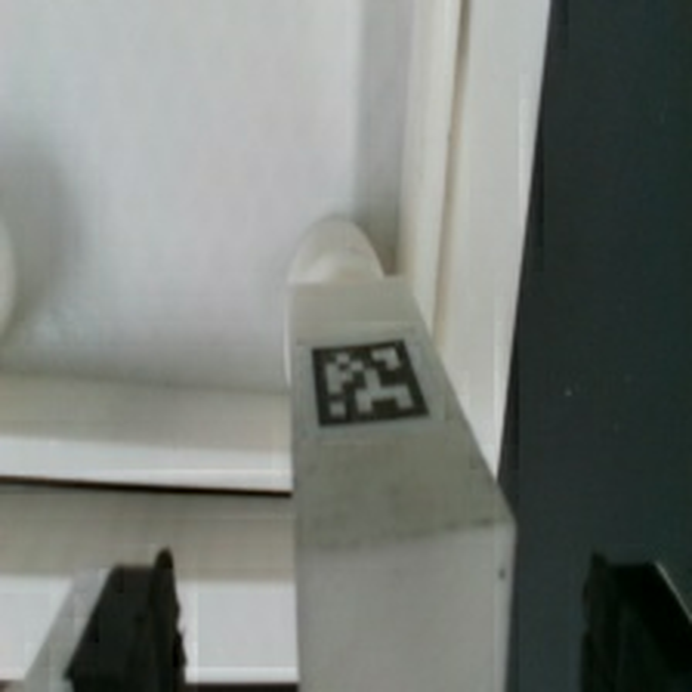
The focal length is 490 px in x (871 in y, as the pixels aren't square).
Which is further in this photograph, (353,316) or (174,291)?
(174,291)

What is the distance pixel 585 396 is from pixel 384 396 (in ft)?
0.415

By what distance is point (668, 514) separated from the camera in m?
0.202

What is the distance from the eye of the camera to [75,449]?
0.454 ft

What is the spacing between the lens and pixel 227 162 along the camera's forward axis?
0.155 meters

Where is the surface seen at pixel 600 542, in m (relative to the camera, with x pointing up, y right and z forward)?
(-0.046, 0.102, 0.200)

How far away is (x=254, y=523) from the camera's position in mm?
160

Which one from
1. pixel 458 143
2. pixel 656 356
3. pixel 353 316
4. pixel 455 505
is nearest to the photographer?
pixel 455 505

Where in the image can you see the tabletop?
[156,186]

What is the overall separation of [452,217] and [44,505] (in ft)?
0.449

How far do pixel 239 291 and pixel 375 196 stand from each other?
0.049 m

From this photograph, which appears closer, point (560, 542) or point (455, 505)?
point (455, 505)

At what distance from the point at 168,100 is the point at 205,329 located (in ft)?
0.138

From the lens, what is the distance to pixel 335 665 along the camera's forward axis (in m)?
0.070

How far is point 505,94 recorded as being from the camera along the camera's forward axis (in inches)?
5.32

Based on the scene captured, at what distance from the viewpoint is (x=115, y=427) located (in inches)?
5.72

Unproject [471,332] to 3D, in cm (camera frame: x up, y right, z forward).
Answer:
(0.1, 3.6, 14.6)

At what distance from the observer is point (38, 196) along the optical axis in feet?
0.491
